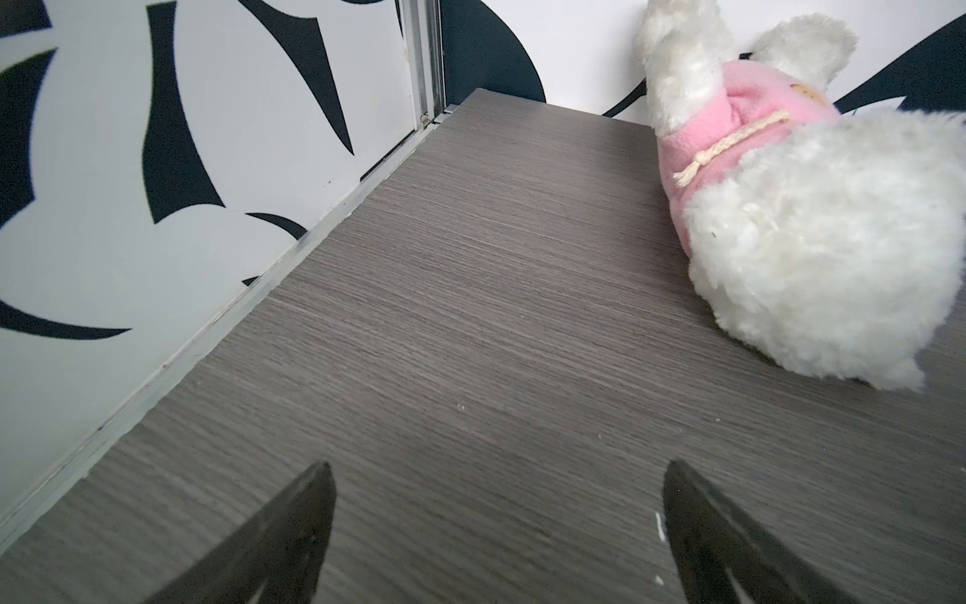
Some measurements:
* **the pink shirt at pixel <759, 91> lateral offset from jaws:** 16 cm right.
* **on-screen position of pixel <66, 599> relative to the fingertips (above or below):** Below.
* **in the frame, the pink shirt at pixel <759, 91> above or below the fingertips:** Above.
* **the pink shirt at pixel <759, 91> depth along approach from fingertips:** 17 cm.
